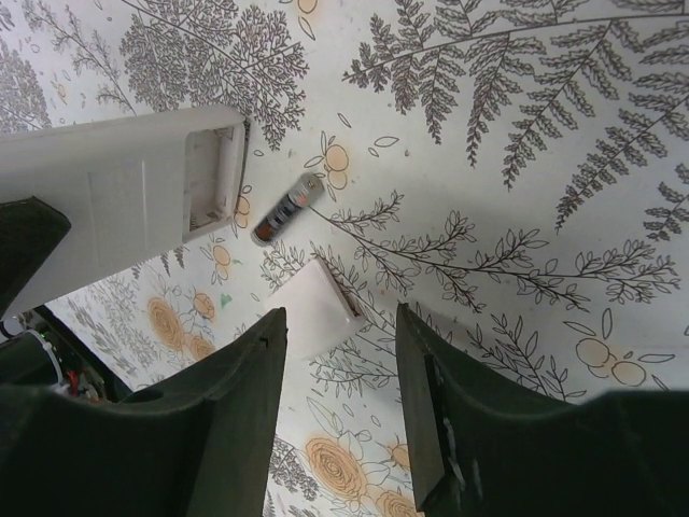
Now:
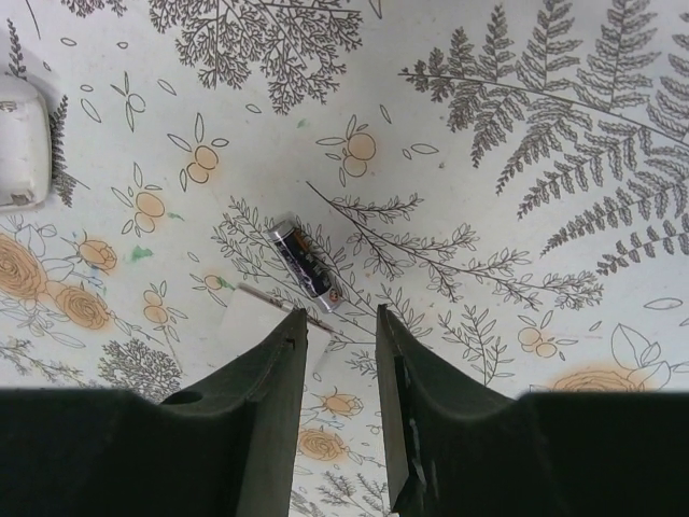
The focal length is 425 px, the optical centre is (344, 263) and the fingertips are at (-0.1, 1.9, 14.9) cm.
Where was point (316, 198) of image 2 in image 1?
[319, 219]
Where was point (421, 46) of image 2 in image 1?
[350, 47]
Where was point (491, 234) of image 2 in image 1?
[485, 216]
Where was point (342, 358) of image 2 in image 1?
[391, 395]
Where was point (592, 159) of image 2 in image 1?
[565, 87]
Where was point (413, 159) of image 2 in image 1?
[381, 155]
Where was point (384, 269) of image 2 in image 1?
[395, 283]
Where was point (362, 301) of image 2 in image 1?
[387, 323]
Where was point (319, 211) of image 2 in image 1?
[324, 232]
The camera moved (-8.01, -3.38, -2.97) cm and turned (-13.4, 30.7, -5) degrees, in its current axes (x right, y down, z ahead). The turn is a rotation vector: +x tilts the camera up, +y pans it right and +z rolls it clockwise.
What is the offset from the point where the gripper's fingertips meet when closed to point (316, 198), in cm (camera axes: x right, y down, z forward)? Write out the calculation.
Match in image 1: (319, 219)
Lens distortion: small
Corrected for the turn = (319, 219) rotated by (13.4, -30.7, 5) degrees = (56, 76)
Shift in x = 56 - 316 = -260 px
Pixels from centre = 56 - 344 = -288 px
Depth = (focal length * move right - pixels from centre * move ahead) / shift = (425 * (-8.01) - (-288) * (-2.97)) / (-260) = (-3404.25 - 855.36) / (-260) = -4259.61 / (-260) = 16.4 cm
Right of the camera = (x - centre x) * depth / focal length = (316 - 344) * 16.4 / 425 = -1.1 cm
Down from the camera = (y - centre y) * depth / focal length = (198 - 263) * 16.4 / 425 = -2.5 cm
Offset = (right, down, depth) - fingertips = (-1.1, -2.5, 16.4) - (-0.1, 1.9, 14.9) = (-1.0, -4.4, 1.5) cm
Would closing now pinch that exact spot? no
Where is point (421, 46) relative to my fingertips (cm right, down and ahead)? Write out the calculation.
Match in image 1: (350, 47)
Lens distortion: small
Corrected for the turn = (350, 47) rotated by (13.4, -30.7, 5) degrees = (109, -159)
Shift in x = 109 - 421 = -312 px
Pixels from centre = 109 - 344 = -235 px
Depth = (focal length * move right - pixels from centre * move ahead) / shift = (425 * (-8.01) - (-235) * (-2.97)) / (-312) = (-3404.25 - 697.95) / (-312) = -4102.2 / (-312) = 13.1 cm
Right of the camera = (x - centre x) * depth / focal length = (421 - 344) * 13.1 / 425 = 2.4 cm
Down from the camera = (y - centre y) * depth / focal length = (46 - 263) * 13.1 / 425 = -6.7 cm
Offset = (right, down, depth) - fingertips = (2.4, -6.7, 13.1) - (-0.1, 1.9, 14.9) = (2.5, -8.6, -1.8) cm
Would closing now pinch that exact spot? no
